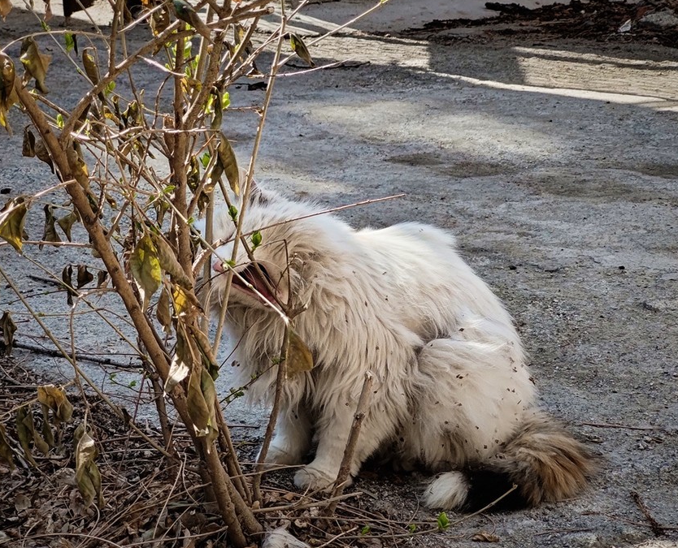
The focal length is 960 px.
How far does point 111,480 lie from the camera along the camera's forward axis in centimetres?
292

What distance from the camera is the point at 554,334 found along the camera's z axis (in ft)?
13.7

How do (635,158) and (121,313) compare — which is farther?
(635,158)

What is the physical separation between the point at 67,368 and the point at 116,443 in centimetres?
66

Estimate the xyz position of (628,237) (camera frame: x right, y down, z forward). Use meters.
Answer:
(1.56, -0.20, 5.19)

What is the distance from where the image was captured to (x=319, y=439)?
10.6 feet

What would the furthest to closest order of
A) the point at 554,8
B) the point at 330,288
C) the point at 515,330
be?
the point at 554,8 > the point at 515,330 > the point at 330,288

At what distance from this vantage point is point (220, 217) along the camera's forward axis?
301 cm

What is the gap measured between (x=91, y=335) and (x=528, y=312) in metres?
1.94

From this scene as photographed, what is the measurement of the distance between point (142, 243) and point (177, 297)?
18 centimetres

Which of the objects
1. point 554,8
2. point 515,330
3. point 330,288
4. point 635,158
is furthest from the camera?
point 554,8

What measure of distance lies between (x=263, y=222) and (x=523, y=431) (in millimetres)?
1140

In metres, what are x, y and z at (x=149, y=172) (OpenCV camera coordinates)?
(-0.45, -0.24, 2.28)

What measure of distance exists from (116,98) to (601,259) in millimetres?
3203

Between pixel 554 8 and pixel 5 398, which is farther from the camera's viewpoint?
pixel 554 8

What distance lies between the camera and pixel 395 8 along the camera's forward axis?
35.3 ft

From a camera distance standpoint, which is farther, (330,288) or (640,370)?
(640,370)

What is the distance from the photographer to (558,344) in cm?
411

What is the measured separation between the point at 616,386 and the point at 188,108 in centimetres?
229

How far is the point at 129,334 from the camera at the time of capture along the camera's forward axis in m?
4.06

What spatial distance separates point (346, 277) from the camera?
3.04 metres

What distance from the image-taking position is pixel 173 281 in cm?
187

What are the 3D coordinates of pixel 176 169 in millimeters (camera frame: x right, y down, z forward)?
(-372, -240, 2195)
